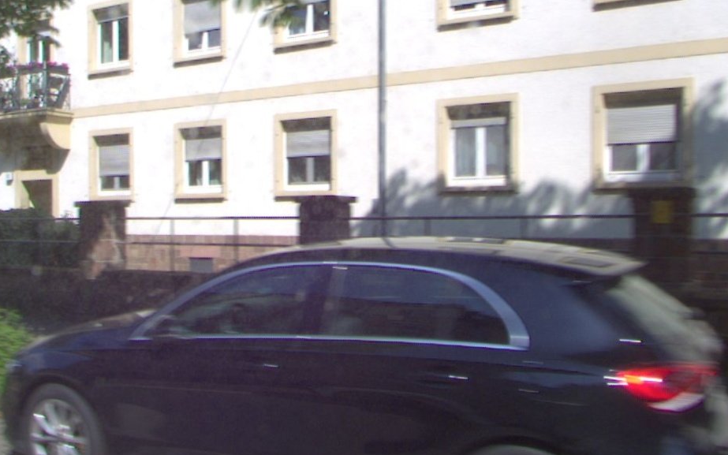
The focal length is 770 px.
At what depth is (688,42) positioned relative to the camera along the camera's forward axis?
13.0 meters

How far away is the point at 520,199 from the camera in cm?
1412

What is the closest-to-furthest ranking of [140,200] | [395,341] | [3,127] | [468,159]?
1. [395,341]
2. [468,159]
3. [140,200]
4. [3,127]

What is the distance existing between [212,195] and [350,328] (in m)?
13.5

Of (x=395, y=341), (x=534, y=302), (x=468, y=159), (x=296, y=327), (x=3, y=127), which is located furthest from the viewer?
(x=3, y=127)

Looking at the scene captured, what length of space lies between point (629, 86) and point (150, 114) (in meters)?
10.4

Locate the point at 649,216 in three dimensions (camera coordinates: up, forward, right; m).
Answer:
(0.10, 7.51, 2.61)

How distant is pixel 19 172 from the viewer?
1968cm

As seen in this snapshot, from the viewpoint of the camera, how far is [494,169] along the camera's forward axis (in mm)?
14509

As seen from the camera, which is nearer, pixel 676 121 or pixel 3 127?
pixel 676 121

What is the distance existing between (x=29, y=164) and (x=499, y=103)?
1269 cm

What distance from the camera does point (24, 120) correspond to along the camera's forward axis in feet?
63.1

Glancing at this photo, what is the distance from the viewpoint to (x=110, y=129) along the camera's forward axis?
59.9 ft

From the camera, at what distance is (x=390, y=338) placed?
173 inches

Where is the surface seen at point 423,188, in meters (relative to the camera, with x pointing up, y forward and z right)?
(0.72, 14.87, 1.10)

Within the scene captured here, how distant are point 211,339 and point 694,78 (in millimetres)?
11141

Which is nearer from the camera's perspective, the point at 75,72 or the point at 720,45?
the point at 720,45

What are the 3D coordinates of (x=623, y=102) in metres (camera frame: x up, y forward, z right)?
(2.01, 13.50, 4.28)

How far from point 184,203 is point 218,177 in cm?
94

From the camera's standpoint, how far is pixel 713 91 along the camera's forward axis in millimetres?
12823

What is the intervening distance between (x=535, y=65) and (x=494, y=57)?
0.76 metres

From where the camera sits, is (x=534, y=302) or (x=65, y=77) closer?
(x=534, y=302)

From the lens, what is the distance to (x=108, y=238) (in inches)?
415
